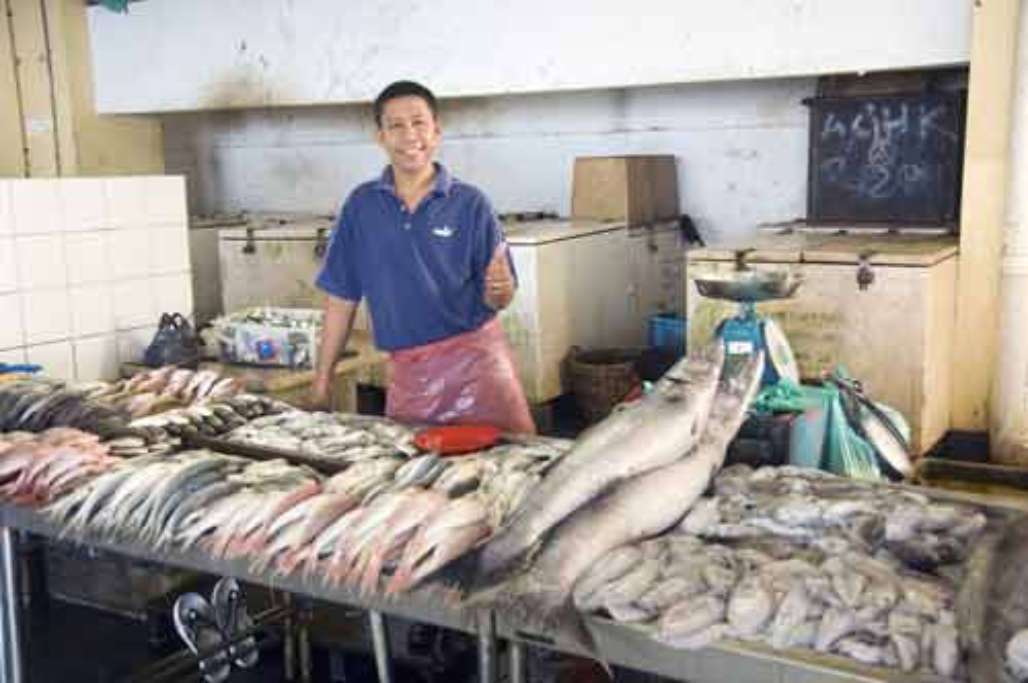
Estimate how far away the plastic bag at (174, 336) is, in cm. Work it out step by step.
Edges: (142, 356), (201, 356)
Real size ≈ 24.7 cm
Size in the image = 201 - 142 = 59 px
Focal length ≈ 1080 px
Depth = focal length × real size / size in the image = 1080 × 24.7 / 59 = 452.1 cm
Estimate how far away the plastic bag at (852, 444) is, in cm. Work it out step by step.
Edges: (824, 384), (883, 478)
Real size ≈ 27.6 cm
Size in the image = √((883 - 824)² + (478 - 384)²) = 111 px
Depth = focal length × real size / size in the image = 1080 × 27.6 / 111 = 268.5 cm
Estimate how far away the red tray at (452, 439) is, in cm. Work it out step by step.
Edges: (413, 442), (501, 436)
Real size ≈ 22.3 cm
Size in the image = √((501 - 413)² + (442 - 436)²) = 88 px
Depth = focal length × real size / size in the image = 1080 × 22.3 / 88 = 273.7 cm
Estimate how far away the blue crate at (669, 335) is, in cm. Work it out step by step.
Edges: (675, 313), (676, 359)
Real size ≈ 25.0 cm
Size in the image = √((676 - 675)² + (359 - 313)²) = 46 px
Depth = focal length × real size / size in the image = 1080 × 25.0 / 46 = 587.0 cm
